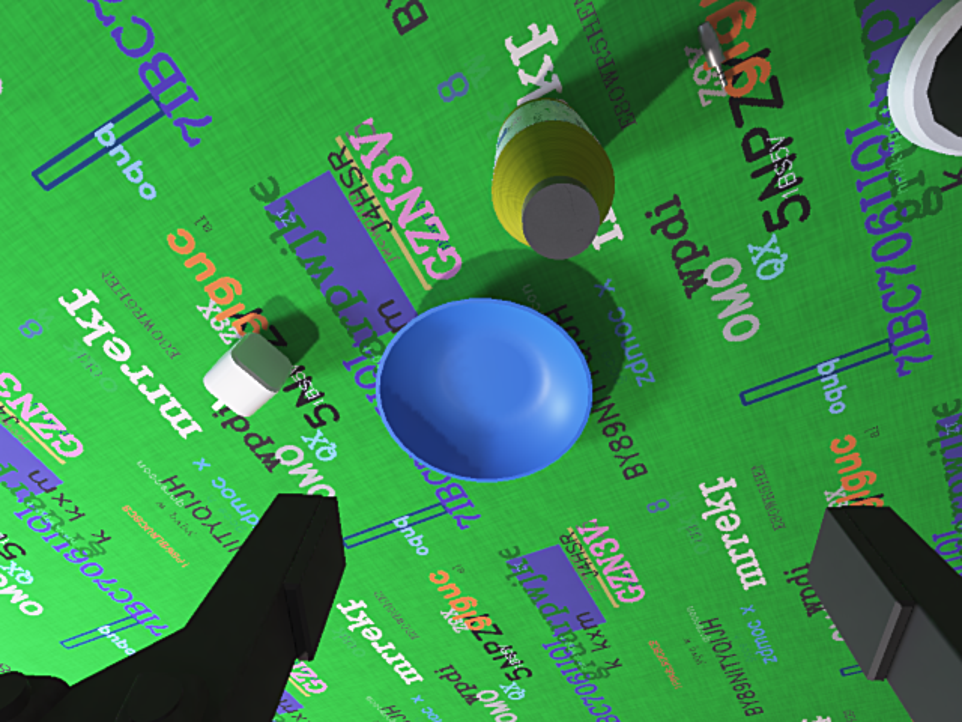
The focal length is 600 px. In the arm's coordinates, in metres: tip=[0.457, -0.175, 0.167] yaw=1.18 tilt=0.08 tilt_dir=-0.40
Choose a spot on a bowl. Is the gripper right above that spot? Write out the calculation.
Bowl: at (484, 390)
Going straight down, the gripper lands at: (536, 220)
Gap right in the image ~ -0.028 m
Gap up in the image ~ -0.180 m
Image right, in the arm's axes = (cos(yaw), sin(yaw)) = (cos(1.18), sin(1.18)) = (0.381, 0.925)
Image up, in the arm's axes = (-sin(yaw), cos(yaw)) = (-0.925, 0.381)
Move = gap right * image right + gap up * image up = -0.028 * (0.381, 0.925) + (-0.180) * (-0.925, 0.381) = (0.156, -0.094) m
New position = tip + move = (0.457, -0.175) + (0.156, -0.094) = (0.613, -0.269) m
Distance to move = sqrt(0.156**2 + (-0.094)**2) = 0.182 m
Lined up (within 0.02 m)? 0.182 >= 0.02, so no
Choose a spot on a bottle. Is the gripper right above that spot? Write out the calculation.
Bottle: at (555, 160)
Going straight down, the gripper lands at: (536, 220)
Gap right in the image ~ 0.009 m
Gap up in the image ~ 0.018 m
Image right, in the arm's axes = (cos(yaw), sin(yaw)) = (cos(1.18), sin(1.18)) = (0.381, 0.925)
Image up, in the arm's axes = (-sin(yaw), cos(yaw)) = (-0.925, 0.381)
Move = gap right * image right + gap up * image up = 0.009 * (0.381, 0.925) + 0.018 * (-0.925, 0.381) = (-0.013, 0.015) m
New position = tip + move = (0.457, -0.175) + (-0.013, 0.015) = (0.444, -0.160) m
Distance to move = sqrt((-0.013)**2 + 0.015**2) = 0.01985 m
Lined up (within 0.02 m)? 0.01985 < 0.02, so yes
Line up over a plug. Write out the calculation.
Plug: at (711, 50)
Going straight down, the gripper lands at: (536, 220)
Gap right in the image ~ 0.104 m
Gap up in the image ~ 0.053 m
Image right, in the arm's axes = (cos(yaw), sin(yaw)) = (cos(1.18), sin(1.18)) = (0.381, 0.925)
Image up, in the arm's axes = (-sin(yaw), cos(yaw)) = (-0.925, 0.381)
Move = gap right * image right + gap up * image up = 0.104 * (0.381, 0.925) + 0.053 * (-0.925, 0.381) = (-0.009, 0.116) m
New position = tip + move = (0.457, -0.175) + (-0.009, 0.116) = (0.448, -0.059) m
Distance to move = sqrt((-0.009)**2 + 0.116**2) = 0.116 m
Lined up to begin with (within 0.02 m)? 0.116 >= 0.02, so no
